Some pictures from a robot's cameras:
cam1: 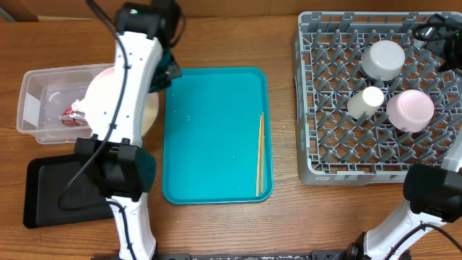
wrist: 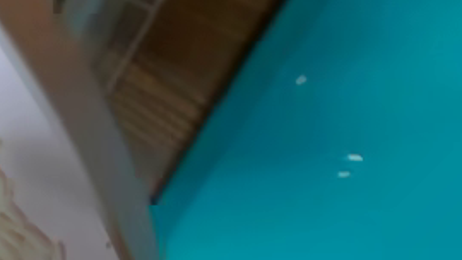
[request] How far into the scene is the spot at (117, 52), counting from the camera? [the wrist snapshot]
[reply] 0.266 m
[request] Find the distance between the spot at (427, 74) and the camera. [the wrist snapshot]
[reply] 0.256 m
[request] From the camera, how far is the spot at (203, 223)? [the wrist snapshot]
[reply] 0.286 m
